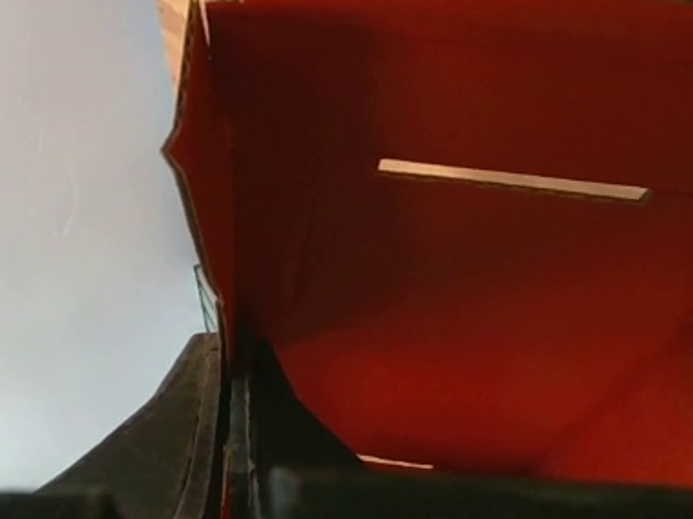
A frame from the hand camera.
The scene depth at the spot at pixel <460, 445> is 7 inches.
Seen from the camera, the spot at pixel <335, 404> lies at a depth of 7 inches.
The camera's distance to the spot at pixel <129, 123> comes out to 26 inches.
